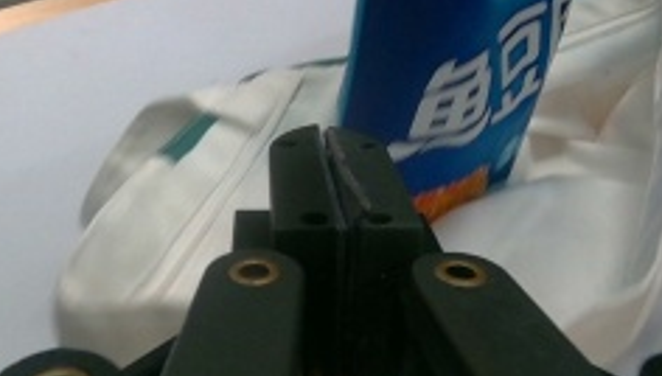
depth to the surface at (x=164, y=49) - 44.2 centimetres
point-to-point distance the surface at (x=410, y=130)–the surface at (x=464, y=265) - 12.3 centimetres
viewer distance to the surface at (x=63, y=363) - 6.2 centimetres
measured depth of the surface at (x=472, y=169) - 23.3 centimetres
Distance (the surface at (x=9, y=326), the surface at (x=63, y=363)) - 24.9 centimetres
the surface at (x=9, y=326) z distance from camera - 27.4 centimetres
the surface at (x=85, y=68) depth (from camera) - 41.2 centimetres
